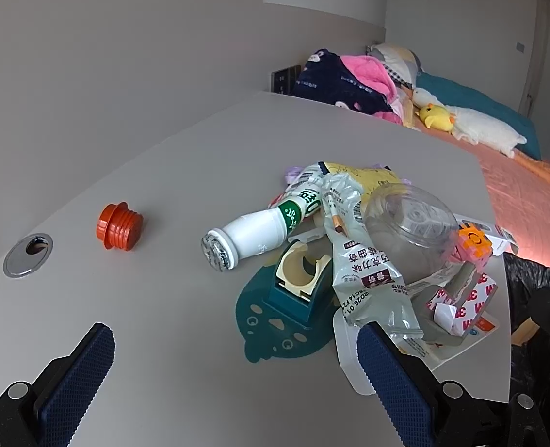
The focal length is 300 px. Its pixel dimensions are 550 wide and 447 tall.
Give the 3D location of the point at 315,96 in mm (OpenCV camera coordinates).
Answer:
(109, -323, 710)

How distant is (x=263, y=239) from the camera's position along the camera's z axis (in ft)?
0.733

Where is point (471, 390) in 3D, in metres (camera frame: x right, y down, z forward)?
(0.159, 0.122, 0.167)

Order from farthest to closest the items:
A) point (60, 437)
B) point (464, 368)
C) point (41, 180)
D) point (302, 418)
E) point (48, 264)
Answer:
point (41, 180) > point (48, 264) > point (464, 368) > point (302, 418) > point (60, 437)

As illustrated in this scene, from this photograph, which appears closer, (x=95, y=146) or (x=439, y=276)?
(x=439, y=276)

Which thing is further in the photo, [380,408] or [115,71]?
[115,71]

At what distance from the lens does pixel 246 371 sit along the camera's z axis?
17.7 cm

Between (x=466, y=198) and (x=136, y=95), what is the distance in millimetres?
482

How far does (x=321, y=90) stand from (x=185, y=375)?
71.2cm

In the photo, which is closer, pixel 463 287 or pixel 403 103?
pixel 463 287

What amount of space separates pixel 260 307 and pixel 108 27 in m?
0.354

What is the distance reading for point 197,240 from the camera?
0.878 ft

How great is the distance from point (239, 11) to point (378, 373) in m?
0.603

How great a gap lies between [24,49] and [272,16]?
0.555 metres

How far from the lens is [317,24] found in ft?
2.705

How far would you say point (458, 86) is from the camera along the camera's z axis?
5.427 ft

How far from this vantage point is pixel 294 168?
1.070 feet

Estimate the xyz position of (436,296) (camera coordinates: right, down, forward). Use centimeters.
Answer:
(10.2, 4.2, 16.2)

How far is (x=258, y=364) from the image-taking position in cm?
18.2

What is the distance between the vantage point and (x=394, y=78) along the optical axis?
1.701 meters

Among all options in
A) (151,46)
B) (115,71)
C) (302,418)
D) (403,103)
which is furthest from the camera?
(403,103)

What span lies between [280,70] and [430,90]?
1.458 m

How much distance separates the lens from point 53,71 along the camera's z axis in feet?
0.723
